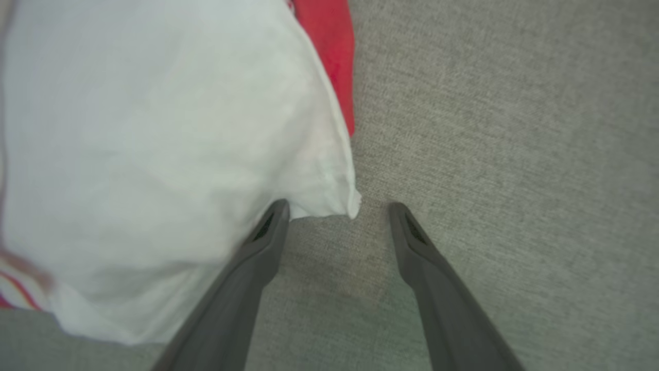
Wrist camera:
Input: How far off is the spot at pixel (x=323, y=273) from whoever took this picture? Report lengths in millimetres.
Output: 99 mm, roughly.
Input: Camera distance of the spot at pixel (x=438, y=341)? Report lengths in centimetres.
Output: That's 6.3 cm.
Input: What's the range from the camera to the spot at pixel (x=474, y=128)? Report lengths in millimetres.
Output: Its depth is about 94 mm.
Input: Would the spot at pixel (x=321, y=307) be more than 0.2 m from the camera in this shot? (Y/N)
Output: N
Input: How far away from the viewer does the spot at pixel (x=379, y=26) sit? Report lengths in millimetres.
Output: Around 94 mm.
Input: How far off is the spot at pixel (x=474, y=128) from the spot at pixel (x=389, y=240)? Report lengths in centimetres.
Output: Close to 5.4 cm.
